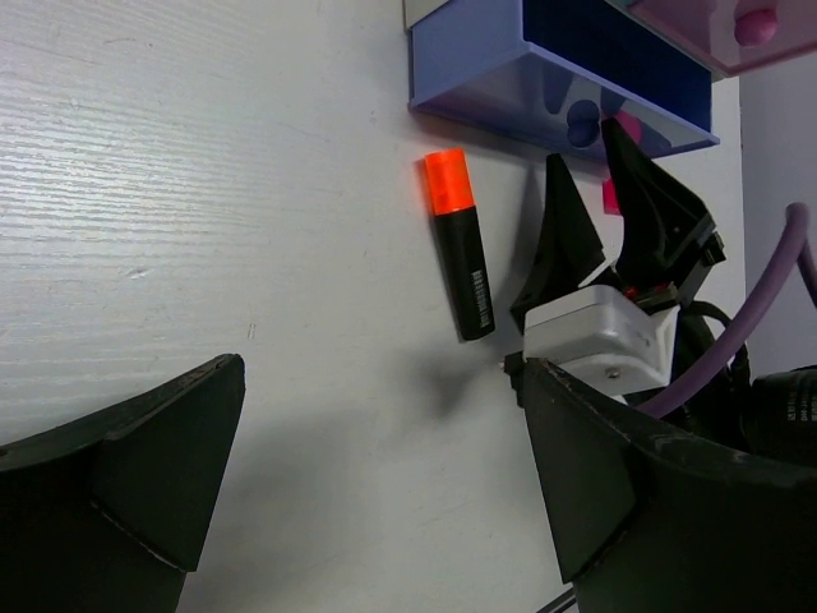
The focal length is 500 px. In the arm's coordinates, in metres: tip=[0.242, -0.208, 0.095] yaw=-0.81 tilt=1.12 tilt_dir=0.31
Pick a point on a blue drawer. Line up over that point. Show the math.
Blue drawer: at (531, 70)
Going straight down, the gripper lands at: (255, 359)
Offset right in the picture ≈ 0.092 m
Offset up in the picture ≈ 0.130 m
Picture right, in the arm's axes = (cos(yaw), sin(yaw)) = (cos(-0.81), sin(-0.81)) = (0.689, -0.724)
Picture up, in the arm's axes = (-sin(yaw), cos(yaw)) = (0.724, 0.689)
Move = offset right · picture right + offset up · picture up = 0.092 · (0.689, -0.724) + 0.130 · (0.724, 0.689) = (0.158, 0.023) m
Target = tip + move = (0.242, -0.208) + (0.158, 0.023) = (0.400, -0.185) m
Distance to move = √(0.158² + 0.023²) = 0.160 m
Lined up before moving (within 0.02 m)? 0.160 ≥ 0.02, so no
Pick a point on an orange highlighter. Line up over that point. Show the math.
Orange highlighter: at (457, 235)
Going straight down, the gripper lands at: (255, 359)
Offset right in the picture ≈ 0.105 m
Offset up in the picture ≈ 0.066 m
Picture right, in the arm's axes = (cos(yaw), sin(yaw)) = (cos(-0.81), sin(-0.81)) = (0.689, -0.724)
Picture up, in the arm's axes = (-sin(yaw), cos(yaw)) = (0.724, 0.689)
Move = offset right · picture right + offset up · picture up = 0.105 · (0.689, -0.724) + 0.066 · (0.724, 0.689) = (0.120, -0.031) m
Target = tip + move = (0.242, -0.208) + (0.120, -0.031) = (0.362, -0.239) m
Distance to move = √(0.120² + (-0.031)²) = 0.124 m
Lined up before moving (within 0.02 m)? 0.124 ≥ 0.02, so no
